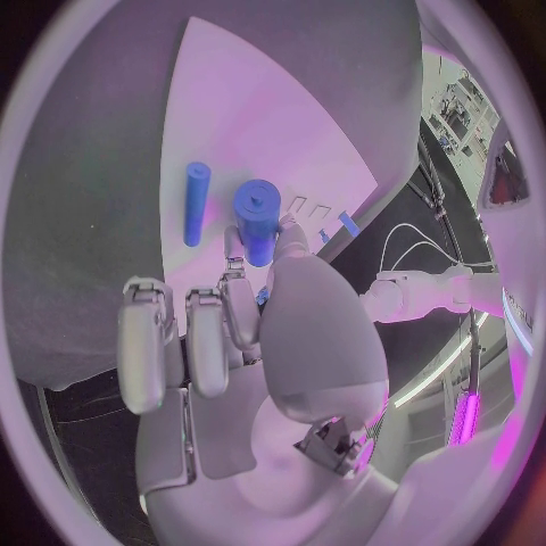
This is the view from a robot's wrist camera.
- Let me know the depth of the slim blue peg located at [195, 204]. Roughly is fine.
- approximately 8 cm
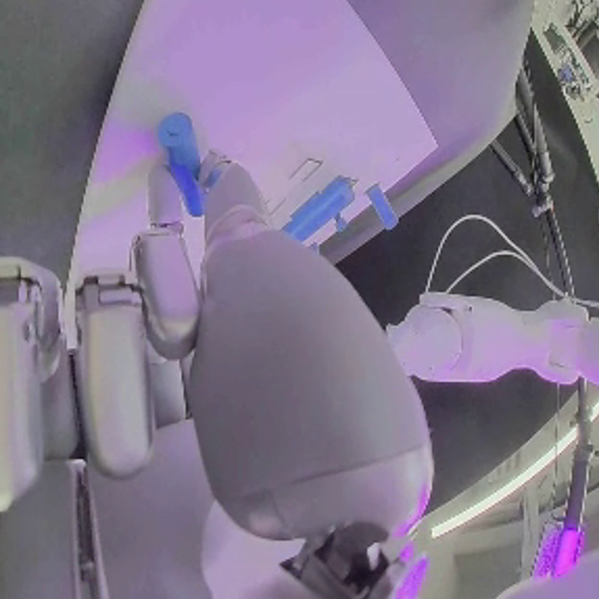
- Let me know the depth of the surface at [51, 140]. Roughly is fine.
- approximately 7 cm
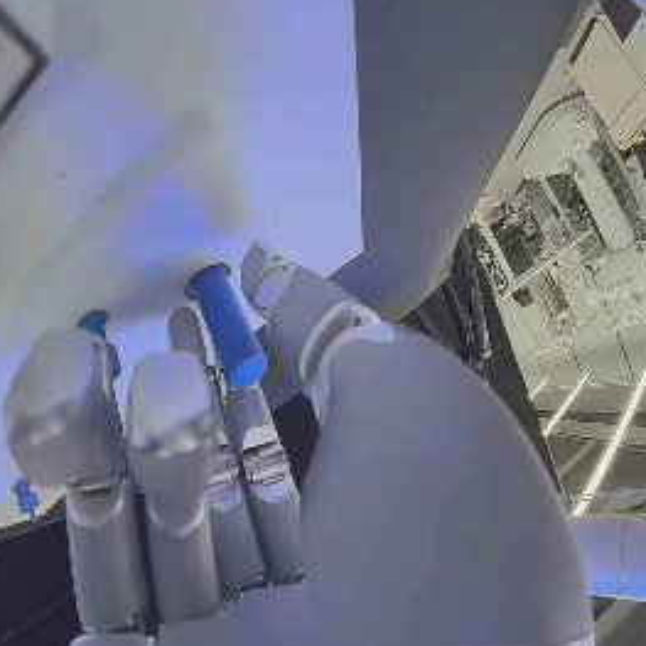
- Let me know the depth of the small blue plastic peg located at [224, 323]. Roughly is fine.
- approximately 12 cm
